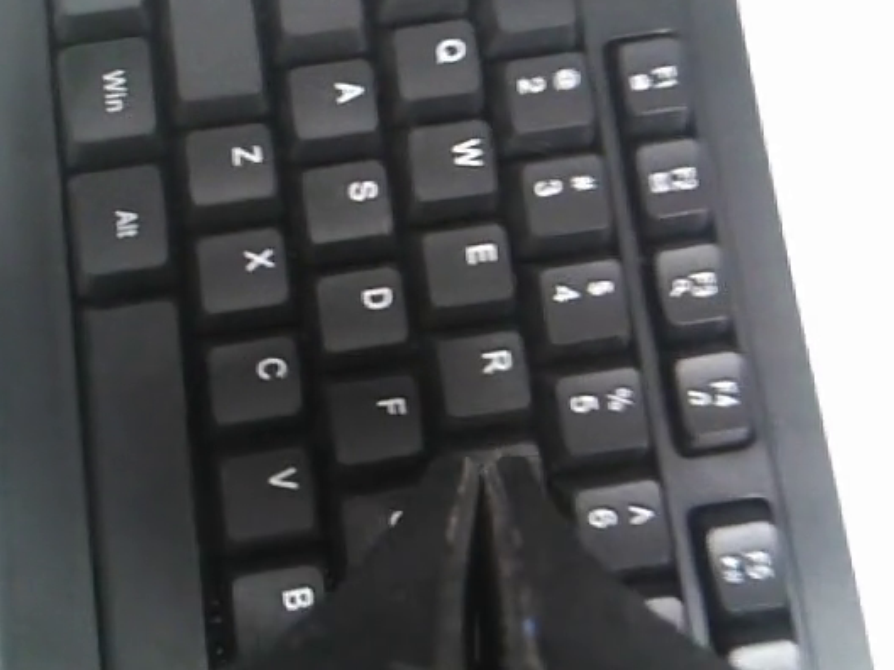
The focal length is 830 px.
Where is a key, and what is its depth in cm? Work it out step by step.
Position in the image: (107, 92)
Endpoints: (100, 42), (114, 161)
Span in the image = sqrt((114 - 100)^2 + (161 - 42)^2) = 120 px
Real span: about 2.2 cm
Depth = focal length * real span / span in the image = 830 * 2.2 / 120 = 15.2 cm
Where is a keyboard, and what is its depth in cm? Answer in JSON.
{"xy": [332, 222], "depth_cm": 14.4}
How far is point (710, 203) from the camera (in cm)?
14.7
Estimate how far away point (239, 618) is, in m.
0.134
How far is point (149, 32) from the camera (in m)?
0.149
